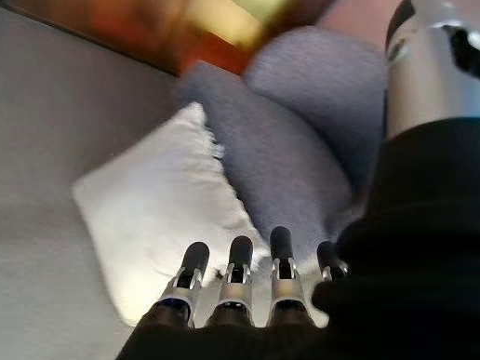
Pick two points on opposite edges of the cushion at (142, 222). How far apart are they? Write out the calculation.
Actual size ≈ 32.9 cm
Edge pixels: (93, 246), (228, 183)
Size in pixels = √((228 − 93)² + (246 − 183)²) = 149 px
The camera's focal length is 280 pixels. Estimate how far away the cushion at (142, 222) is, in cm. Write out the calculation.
Distance from the camera = focal length × actual size / size in pixels = 280 × 32.9 / 149 = 61.8 cm
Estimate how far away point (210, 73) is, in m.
0.78
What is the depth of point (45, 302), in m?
0.57
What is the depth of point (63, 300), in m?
0.60
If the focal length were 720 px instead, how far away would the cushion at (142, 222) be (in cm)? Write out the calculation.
Distance from the camera = focal length × actual size / size in pixels = 720 × 32.9 / 149 = 159.0 cm
